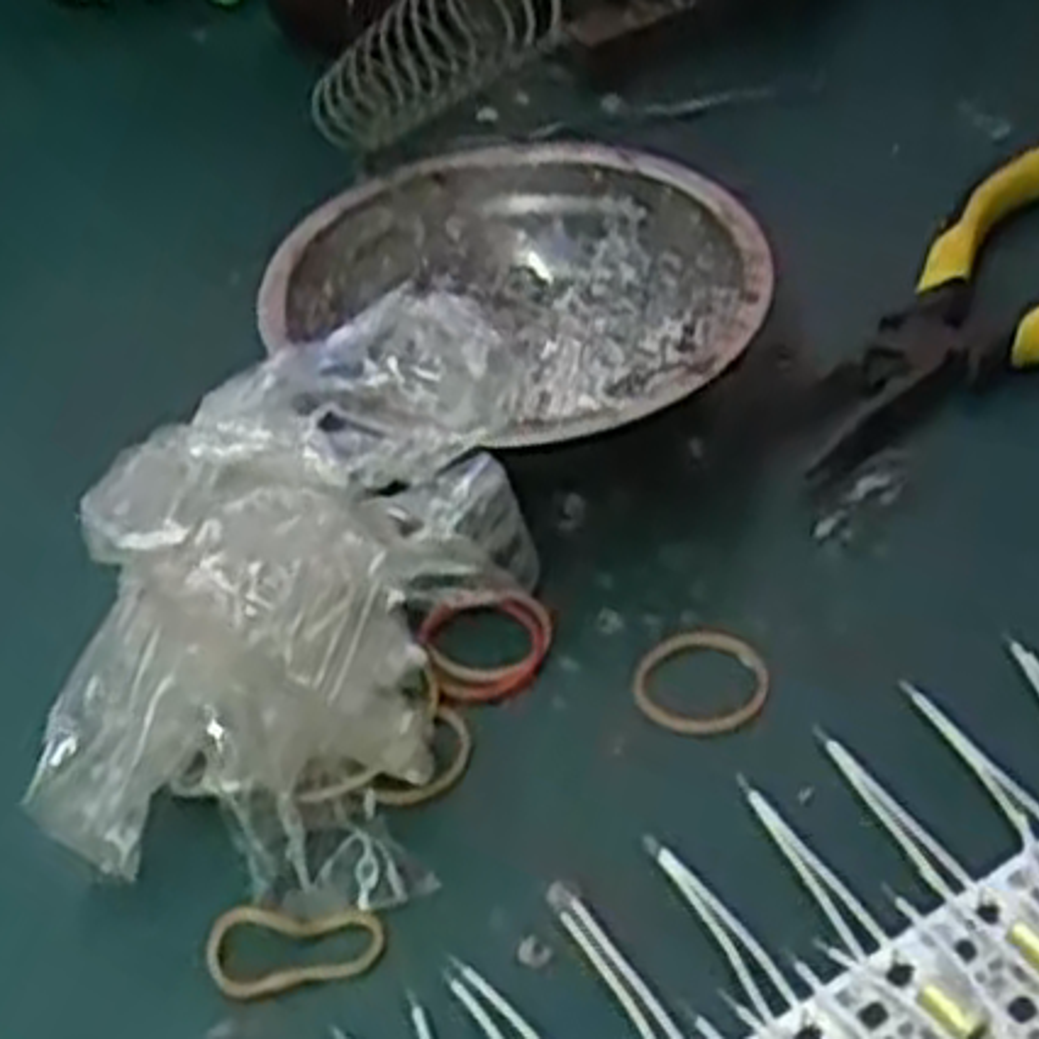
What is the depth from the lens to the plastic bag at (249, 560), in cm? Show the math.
Edge pixels: (385, 293), (385, 909)
True size parallel to the image plane ≈ 13.2 cm
Size in the image = 909 − 293 = 616 px
Focal length ≈ 1680 px
Distance from the camera = focal length × true size ÷ size in the image = 1680 × 13.2 ÷ 616 = 36.0 cm
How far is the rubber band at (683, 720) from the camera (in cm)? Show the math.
Edge pixels: (631, 682), (770, 682)
True size parallel to the image plane ≈ 3.1 cm
Size in the image = 770 − 631 = 139 px
Distance from the camera = focal length × true size ÷ size in the image = 1680 × 3.1 ÷ 139 = 37.5 cm
